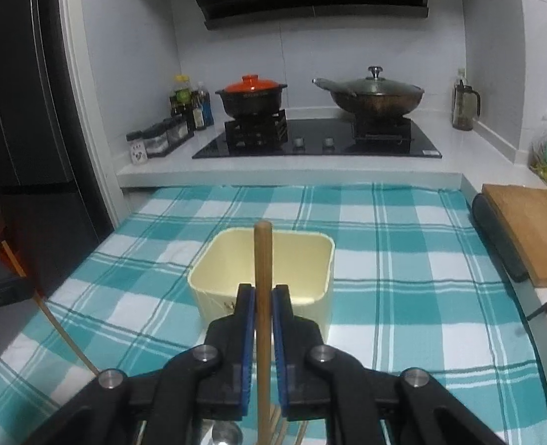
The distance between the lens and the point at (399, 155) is 31 in.
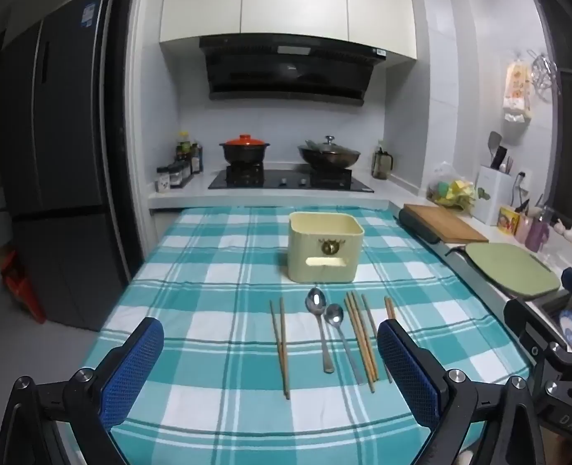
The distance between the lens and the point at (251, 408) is 11 in.
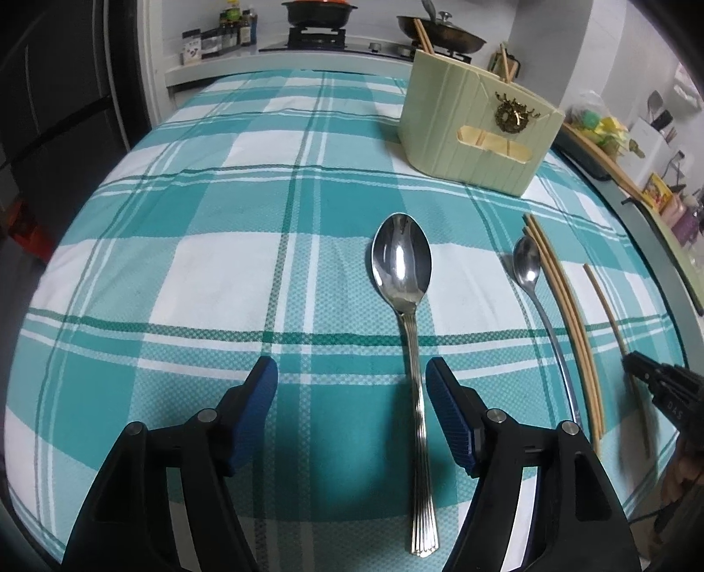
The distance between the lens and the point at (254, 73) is 19 in.
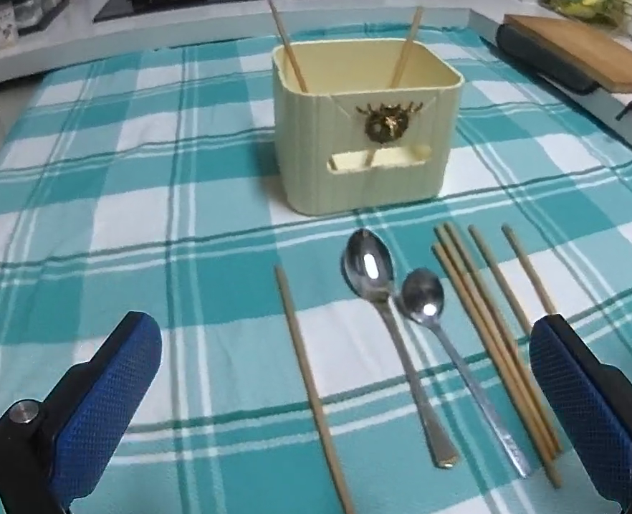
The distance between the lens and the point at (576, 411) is 3 in.
